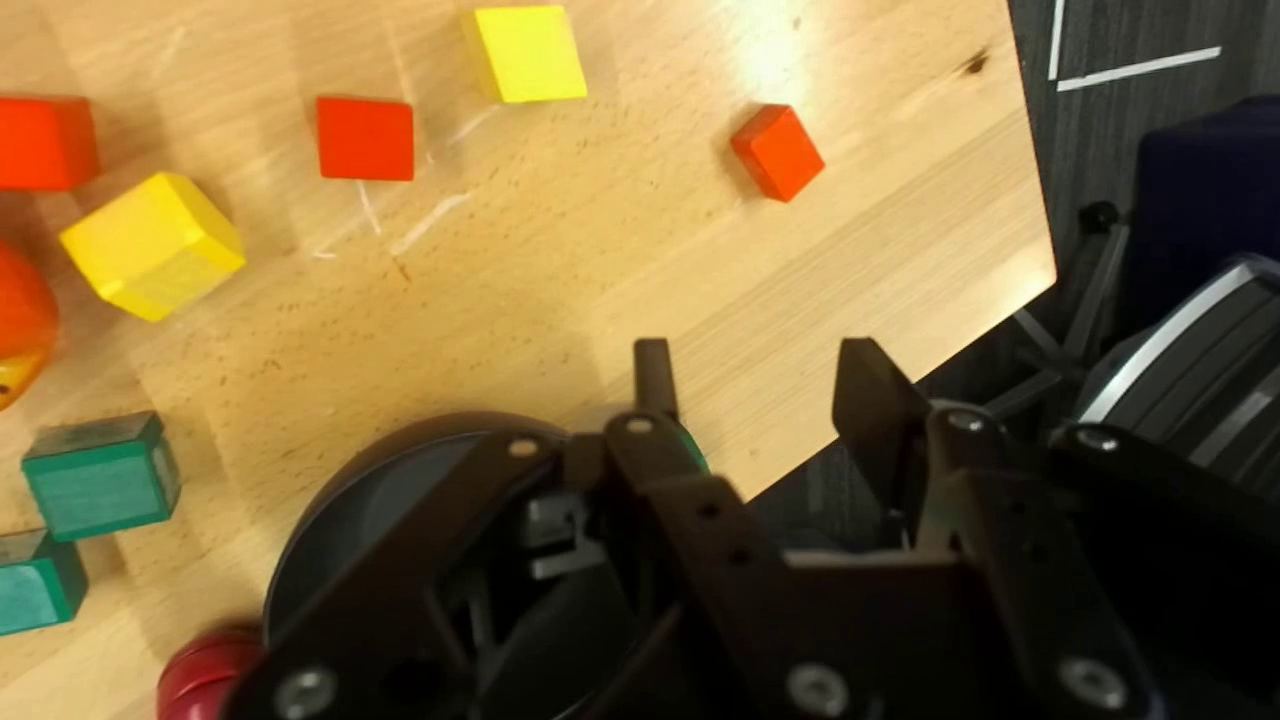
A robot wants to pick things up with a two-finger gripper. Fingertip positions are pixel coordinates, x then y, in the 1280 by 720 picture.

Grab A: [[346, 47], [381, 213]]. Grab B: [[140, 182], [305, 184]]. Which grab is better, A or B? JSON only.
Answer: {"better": "A", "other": "misses"}

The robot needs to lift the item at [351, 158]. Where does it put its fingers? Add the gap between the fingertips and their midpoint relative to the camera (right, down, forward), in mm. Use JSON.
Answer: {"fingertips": [[286, 129], [436, 137]], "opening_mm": 55, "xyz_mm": [-109, -90, 288]}

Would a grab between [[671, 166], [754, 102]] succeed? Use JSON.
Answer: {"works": false, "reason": "slips"}

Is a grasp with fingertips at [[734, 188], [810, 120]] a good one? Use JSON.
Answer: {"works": true}

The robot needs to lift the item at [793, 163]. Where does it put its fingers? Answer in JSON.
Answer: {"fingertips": [[734, 187], [809, 118]]}

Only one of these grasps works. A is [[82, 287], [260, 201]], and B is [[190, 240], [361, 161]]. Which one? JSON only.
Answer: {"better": "A", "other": "finger_hits_object"}

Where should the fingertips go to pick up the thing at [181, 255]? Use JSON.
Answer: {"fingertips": [[145, 341], [196, 130]]}

